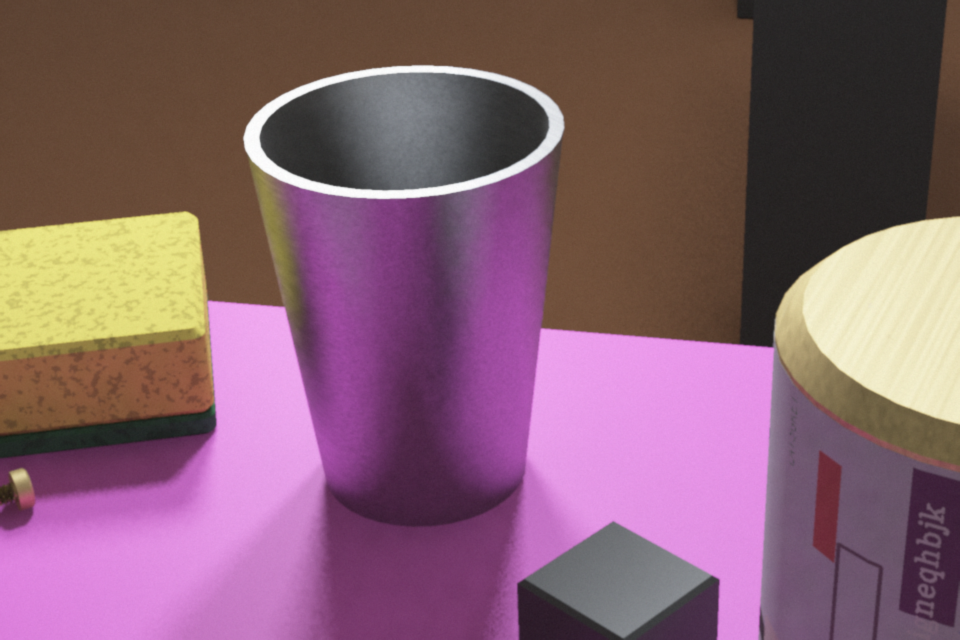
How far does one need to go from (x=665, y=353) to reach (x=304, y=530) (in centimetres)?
11.6

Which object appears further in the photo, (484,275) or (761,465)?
(761,465)

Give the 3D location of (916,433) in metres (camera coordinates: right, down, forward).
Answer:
(0.060, 0.016, 0.248)

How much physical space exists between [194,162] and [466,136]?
1722mm

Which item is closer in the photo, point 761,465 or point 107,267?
point 761,465

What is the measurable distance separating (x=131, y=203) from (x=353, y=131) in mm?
1639

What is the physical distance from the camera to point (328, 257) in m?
0.373

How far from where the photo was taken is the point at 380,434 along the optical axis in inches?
15.68

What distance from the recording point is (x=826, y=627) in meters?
0.273

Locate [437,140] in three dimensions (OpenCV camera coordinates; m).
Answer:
(-0.010, -0.042, 0.423)

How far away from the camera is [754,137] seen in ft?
4.800

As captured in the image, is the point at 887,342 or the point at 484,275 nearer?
the point at 887,342

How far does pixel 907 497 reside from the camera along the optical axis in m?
0.251

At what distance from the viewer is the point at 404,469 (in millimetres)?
403

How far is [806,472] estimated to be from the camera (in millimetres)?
267

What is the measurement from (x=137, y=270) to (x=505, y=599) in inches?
5.48

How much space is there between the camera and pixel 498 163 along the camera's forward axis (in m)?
0.417
